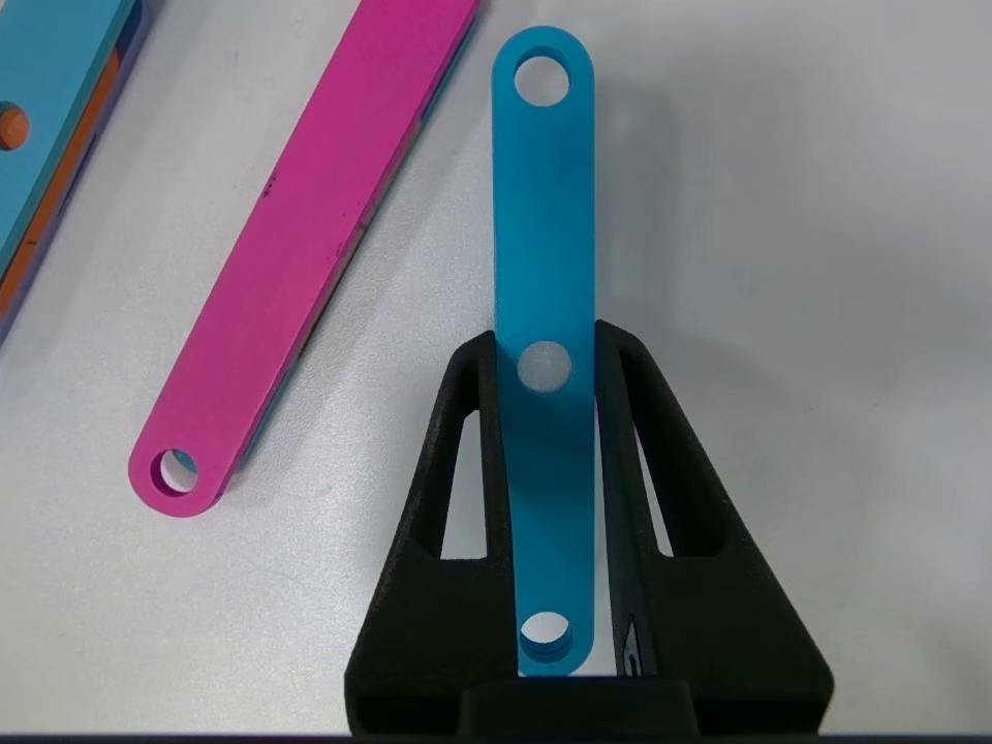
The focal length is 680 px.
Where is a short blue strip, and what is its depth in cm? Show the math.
Location: (545, 208)
Opposite edges: (497, 350), (593, 350)
Size in pixels = 593 - 497 = 96 px
True size ≈ 1.8 cm
Depth = focal length × true size / size in pixels = 680 × 1.8 / 96 = 12.8 cm
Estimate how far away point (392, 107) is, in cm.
12.8
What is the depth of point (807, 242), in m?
0.140
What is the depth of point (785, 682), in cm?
7.1
